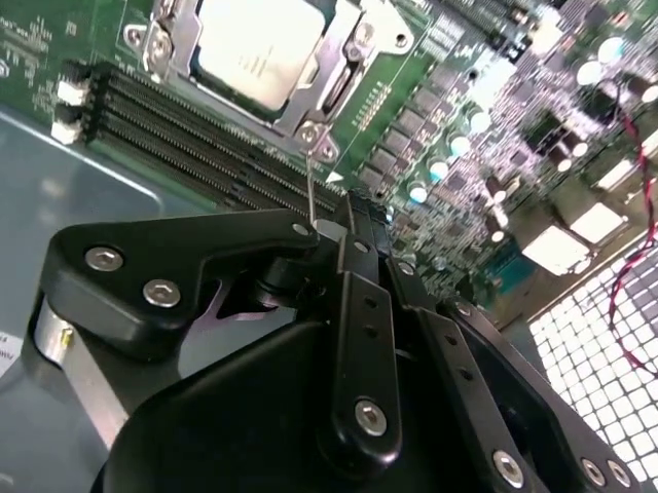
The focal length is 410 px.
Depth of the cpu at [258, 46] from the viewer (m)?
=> I'd say 0.158 m.
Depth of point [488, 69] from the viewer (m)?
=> I'd say 0.161 m.
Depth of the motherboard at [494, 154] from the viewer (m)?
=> I'd say 0.181 m.
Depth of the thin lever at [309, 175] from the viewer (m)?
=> I'd say 0.195 m.
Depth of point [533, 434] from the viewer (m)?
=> I'd say 0.089 m.
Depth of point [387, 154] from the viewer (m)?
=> I'd say 0.178 m.
